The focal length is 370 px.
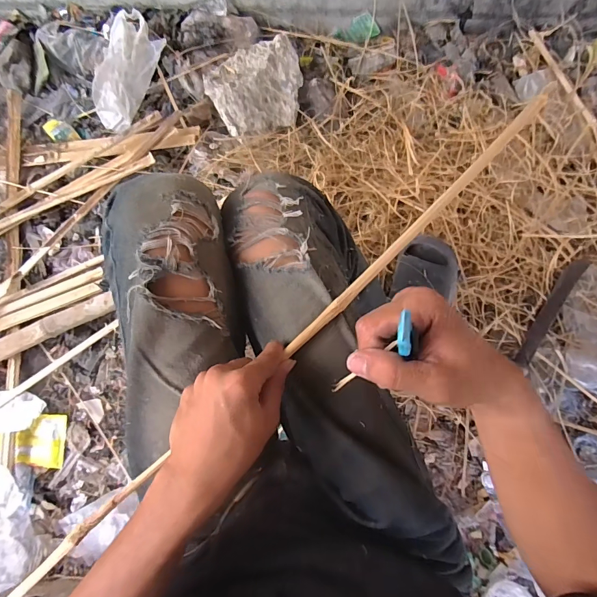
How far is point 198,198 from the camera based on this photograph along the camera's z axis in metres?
0.354

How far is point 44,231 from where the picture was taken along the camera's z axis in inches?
31.66

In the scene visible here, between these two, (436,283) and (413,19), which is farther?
(413,19)

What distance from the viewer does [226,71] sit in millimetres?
814

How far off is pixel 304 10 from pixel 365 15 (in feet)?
0.499

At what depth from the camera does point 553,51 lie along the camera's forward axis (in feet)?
2.917

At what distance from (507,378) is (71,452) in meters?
0.801

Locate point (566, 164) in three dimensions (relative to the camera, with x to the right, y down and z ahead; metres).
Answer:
(0.600, -0.302, 0.833)

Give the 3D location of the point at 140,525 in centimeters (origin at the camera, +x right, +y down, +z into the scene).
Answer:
(-12.5, 17.8, 29.1)

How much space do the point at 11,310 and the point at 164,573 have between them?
71.7cm

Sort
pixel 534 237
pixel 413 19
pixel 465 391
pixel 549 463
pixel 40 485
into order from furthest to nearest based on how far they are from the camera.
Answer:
1. pixel 413 19
2. pixel 534 237
3. pixel 40 485
4. pixel 549 463
5. pixel 465 391

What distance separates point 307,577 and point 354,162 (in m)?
0.754

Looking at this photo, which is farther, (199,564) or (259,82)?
(259,82)

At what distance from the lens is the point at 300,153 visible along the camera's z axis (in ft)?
2.724

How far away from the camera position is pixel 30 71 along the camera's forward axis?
888 mm

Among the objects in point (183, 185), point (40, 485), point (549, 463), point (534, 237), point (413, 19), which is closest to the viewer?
point (549, 463)

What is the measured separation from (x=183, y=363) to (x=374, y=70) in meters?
0.889

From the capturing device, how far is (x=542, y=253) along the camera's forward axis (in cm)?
79.6

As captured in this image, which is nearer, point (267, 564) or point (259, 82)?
point (267, 564)

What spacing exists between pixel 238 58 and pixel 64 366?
783 mm

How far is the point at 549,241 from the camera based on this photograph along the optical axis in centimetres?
79.6

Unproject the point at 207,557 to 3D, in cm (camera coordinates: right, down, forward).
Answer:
(-9.1, 25.6, 37.1)

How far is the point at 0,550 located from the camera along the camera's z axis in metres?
0.690
